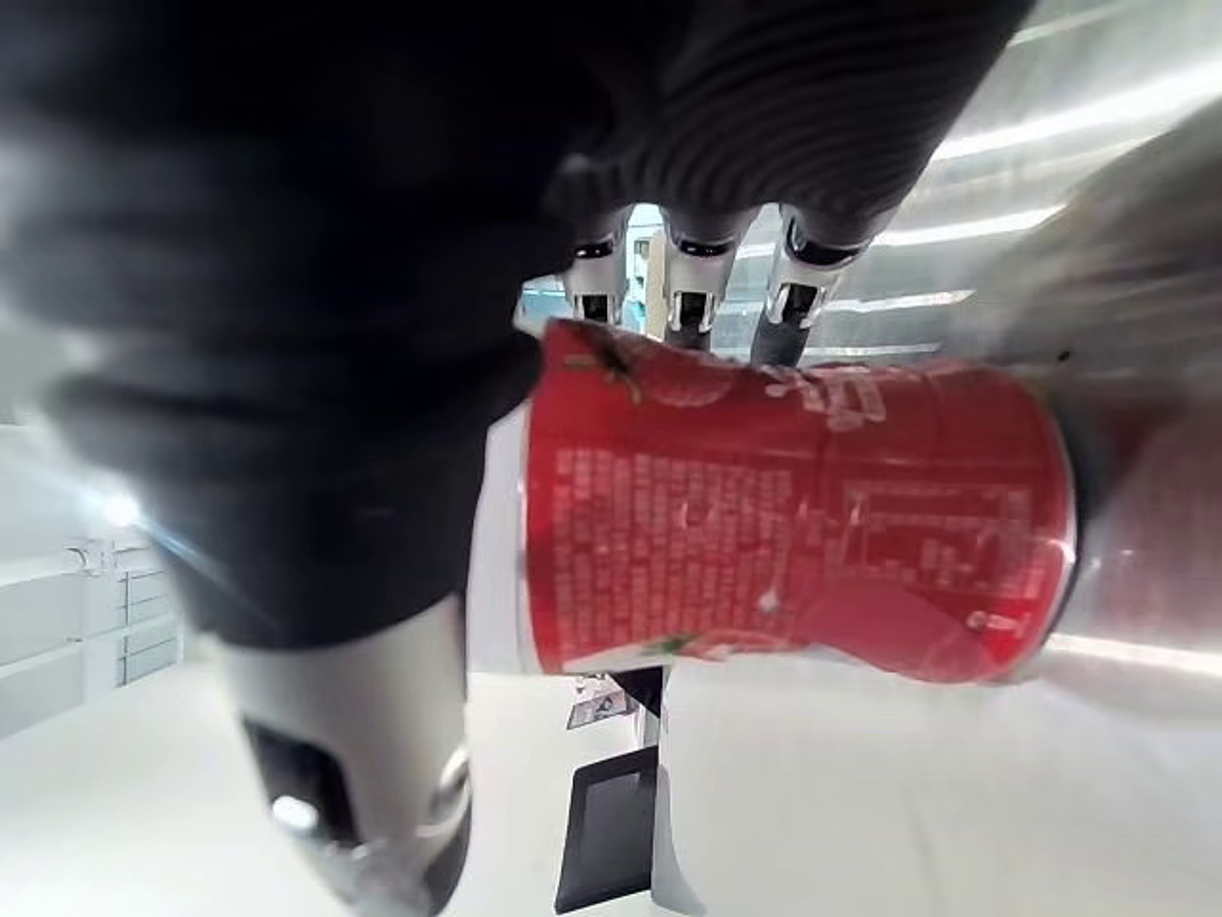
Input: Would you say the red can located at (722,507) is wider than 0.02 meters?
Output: yes
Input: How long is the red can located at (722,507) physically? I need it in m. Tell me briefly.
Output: Tip to tip, the red can located at (722,507) measures about 0.086 meters.
